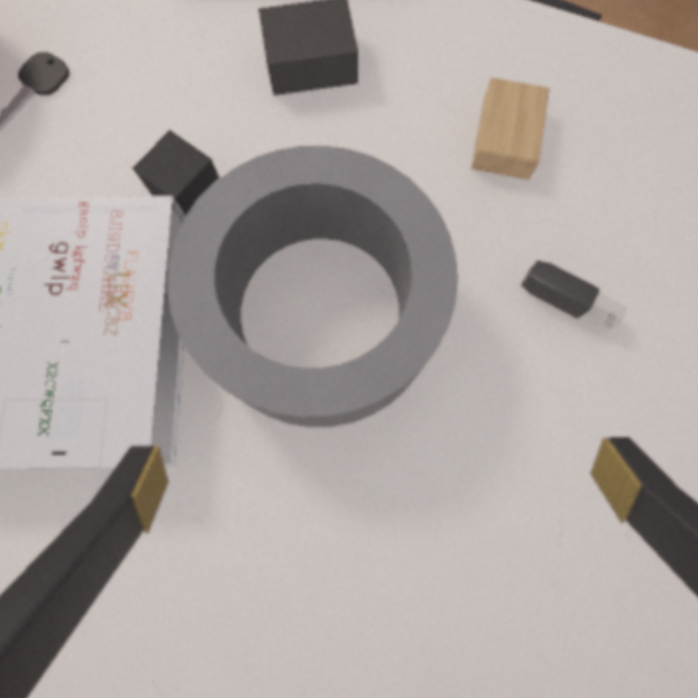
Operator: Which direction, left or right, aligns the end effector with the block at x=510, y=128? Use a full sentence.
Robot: The lateral correction needed for the block at x=510, y=128 is to the right.
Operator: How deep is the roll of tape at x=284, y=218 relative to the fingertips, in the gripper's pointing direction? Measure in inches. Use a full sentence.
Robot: In the pointing direction, the distance still to close between the jaws and the roll of tape at x=284, y=218 is 5.2 inches.
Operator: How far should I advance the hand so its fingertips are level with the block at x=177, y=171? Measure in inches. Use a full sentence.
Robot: The along-axis distance from the fingertips to the block at x=177, y=171 works out to 5.9 inches.
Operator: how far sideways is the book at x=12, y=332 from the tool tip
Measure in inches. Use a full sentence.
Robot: The horizontal offset in the image from the tool tip to the book at x=12, y=332 is 5.7 inches to the left.
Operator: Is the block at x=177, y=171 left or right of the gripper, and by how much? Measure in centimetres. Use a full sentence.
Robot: The lateral shift required before the jaws line up with the block at x=177, y=171 is 8.2 centimetres to the left.
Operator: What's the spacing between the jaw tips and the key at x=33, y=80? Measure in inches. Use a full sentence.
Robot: The separation between the fingertips and the key at x=33, y=80 measures 11.3 inches.
